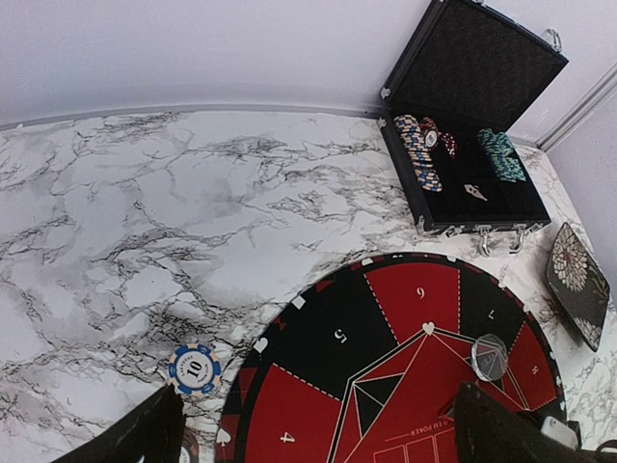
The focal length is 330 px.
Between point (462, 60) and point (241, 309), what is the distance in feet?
1.462

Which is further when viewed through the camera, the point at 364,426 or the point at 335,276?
the point at 335,276

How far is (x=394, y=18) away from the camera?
35.3cm

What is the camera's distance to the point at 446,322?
360 mm

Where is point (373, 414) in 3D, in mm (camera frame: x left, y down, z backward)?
(-59, 176, -290)

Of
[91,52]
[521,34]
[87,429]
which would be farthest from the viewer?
[521,34]

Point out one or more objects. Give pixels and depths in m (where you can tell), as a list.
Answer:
- open black case (472, 125): 0.524 m
- clear round disc (489, 357)
- round red-and-black mat (386, 309): 0.348 m
- black patterned dish (576, 280): 0.472 m

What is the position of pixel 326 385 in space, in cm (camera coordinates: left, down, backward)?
(-1.1, 14.2, -29.3)

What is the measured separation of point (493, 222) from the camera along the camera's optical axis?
42.0 cm

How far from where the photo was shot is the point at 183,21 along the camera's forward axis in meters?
0.302

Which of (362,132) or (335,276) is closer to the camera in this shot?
(335,276)

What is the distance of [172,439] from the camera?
0.271 feet

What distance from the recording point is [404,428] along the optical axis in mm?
289

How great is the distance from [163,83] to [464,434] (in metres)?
0.466

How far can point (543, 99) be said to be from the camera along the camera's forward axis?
544 millimetres

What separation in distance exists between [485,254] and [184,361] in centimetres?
40.9

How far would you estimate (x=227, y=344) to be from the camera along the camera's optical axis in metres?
0.288

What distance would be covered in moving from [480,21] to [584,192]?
551 millimetres
